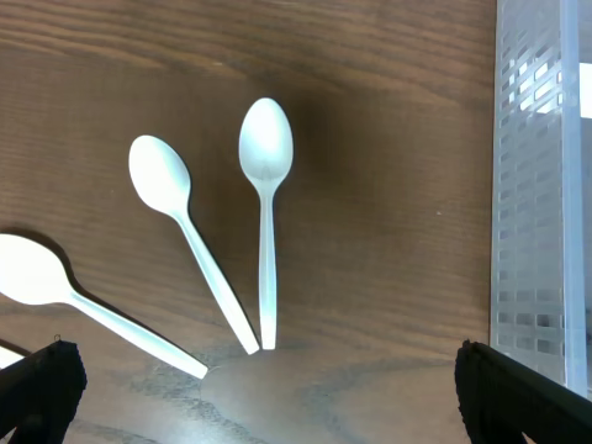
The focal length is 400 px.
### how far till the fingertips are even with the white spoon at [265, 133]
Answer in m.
0.206

